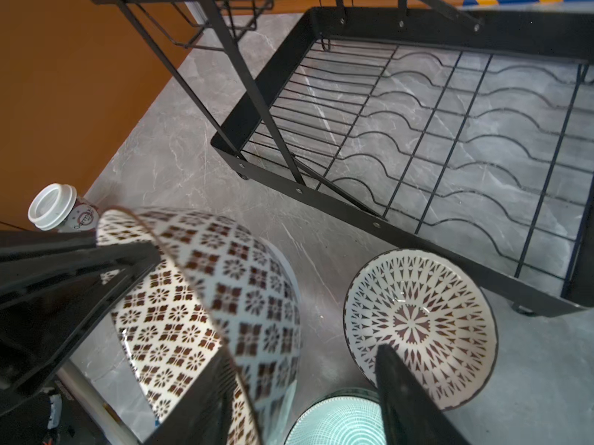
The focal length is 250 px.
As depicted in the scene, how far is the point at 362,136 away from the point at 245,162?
0.543ft

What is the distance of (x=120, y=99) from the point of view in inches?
22.48

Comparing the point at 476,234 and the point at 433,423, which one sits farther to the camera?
the point at 476,234

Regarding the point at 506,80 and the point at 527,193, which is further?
the point at 506,80

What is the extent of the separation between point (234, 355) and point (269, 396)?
1.9 cm

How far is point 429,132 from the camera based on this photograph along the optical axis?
1.013ft

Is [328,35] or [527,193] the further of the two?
[328,35]

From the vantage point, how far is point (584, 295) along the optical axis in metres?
0.172

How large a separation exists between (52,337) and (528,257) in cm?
36.0

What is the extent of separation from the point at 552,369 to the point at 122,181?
0.659 metres

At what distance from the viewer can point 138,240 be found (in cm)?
13.1

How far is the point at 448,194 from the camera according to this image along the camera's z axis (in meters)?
0.275

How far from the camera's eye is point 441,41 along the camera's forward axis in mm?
328

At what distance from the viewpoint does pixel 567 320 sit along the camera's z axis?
21.0 centimetres

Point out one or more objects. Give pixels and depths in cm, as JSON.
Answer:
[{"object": "white lattice bowl", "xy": [421, 320], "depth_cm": 23.6}, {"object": "white-lidded cup", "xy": [53, 206], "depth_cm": 40.7}, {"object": "mint bowl", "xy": [340, 423], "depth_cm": 18.8}]

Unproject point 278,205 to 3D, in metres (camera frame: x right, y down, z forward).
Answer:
(-0.025, -0.024, 0.358)

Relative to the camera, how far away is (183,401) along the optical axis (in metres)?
0.069

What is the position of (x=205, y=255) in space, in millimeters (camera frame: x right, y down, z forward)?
(-29, 10, 83)
